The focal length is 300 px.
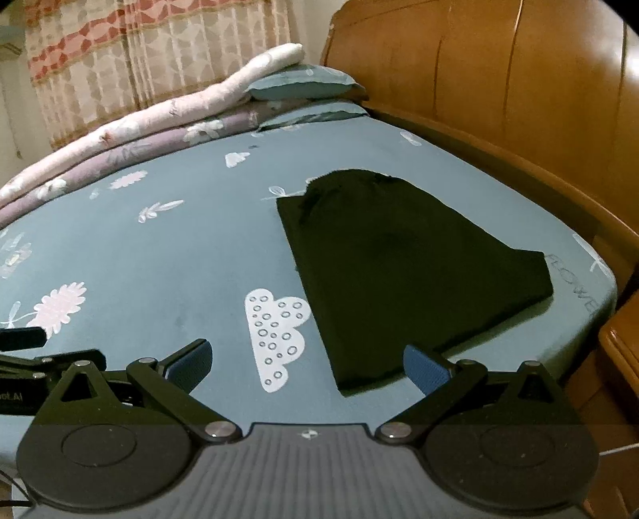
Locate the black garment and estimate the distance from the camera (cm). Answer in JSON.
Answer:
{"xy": [403, 272], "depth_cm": 30.4}

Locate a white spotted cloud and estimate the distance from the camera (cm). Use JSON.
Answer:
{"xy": [275, 331], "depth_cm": 29.7}

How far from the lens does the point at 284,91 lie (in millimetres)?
976

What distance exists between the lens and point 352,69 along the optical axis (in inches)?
43.50

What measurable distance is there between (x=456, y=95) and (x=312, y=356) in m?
0.70

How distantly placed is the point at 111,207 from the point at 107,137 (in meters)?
0.55

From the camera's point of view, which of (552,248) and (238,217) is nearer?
(552,248)

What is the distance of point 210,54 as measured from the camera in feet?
5.91

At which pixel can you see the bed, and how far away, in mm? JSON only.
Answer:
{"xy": [159, 256], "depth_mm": 437}

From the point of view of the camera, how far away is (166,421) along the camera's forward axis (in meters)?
0.06

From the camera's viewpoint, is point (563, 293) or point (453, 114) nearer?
point (563, 293)

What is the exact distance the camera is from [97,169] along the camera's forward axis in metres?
0.93

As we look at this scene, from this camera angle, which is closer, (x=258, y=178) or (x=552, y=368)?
(x=552, y=368)

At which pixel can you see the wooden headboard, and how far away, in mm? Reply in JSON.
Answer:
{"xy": [499, 72], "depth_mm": 420}

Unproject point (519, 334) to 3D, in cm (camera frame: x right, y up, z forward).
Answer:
(21.4, -6.0, 24.9)

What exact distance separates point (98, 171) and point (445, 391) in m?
1.34

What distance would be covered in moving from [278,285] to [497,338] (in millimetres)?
251

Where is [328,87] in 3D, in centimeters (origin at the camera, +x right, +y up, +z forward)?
(6.4, 73.3, 98.8)

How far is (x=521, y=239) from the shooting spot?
14.31 inches

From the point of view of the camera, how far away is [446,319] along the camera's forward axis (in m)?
0.26

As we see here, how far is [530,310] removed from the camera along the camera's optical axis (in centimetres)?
26.7
